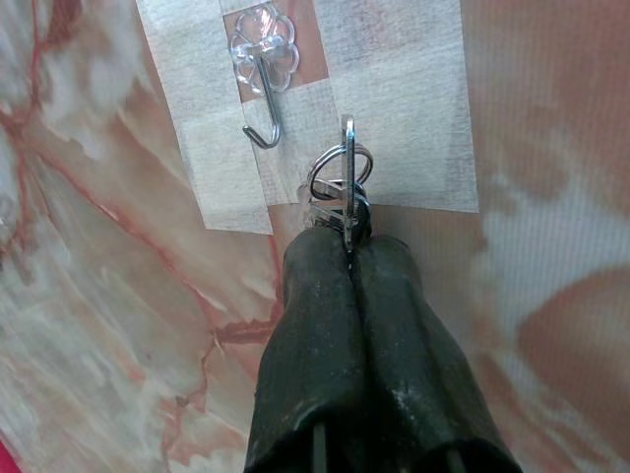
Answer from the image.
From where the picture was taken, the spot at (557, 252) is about 9.6 cm away.
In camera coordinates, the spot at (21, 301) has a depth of 31.9 cm.
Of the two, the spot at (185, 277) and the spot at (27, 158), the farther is the spot at (27, 158).
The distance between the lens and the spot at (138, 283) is 20.7 cm.
